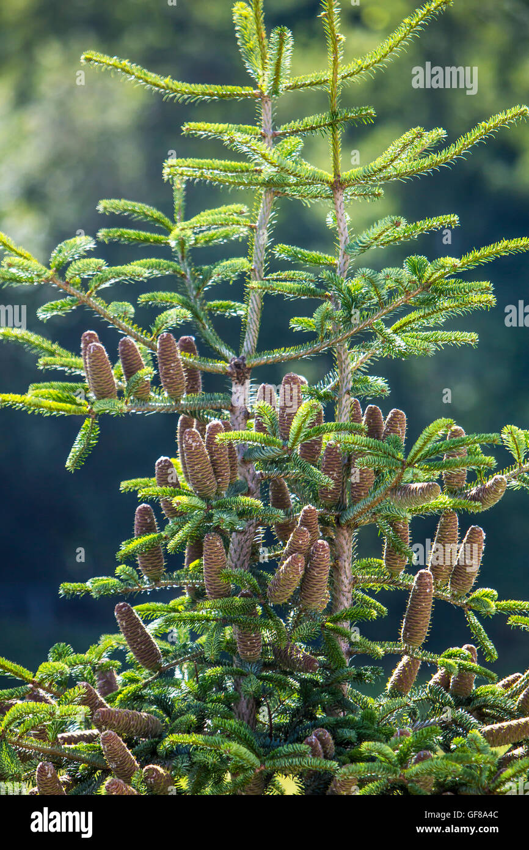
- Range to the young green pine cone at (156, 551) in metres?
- 1.97 meters
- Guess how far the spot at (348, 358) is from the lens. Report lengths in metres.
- 2.08 meters
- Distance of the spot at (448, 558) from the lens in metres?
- 1.97 meters
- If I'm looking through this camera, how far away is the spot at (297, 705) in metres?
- 1.97 meters
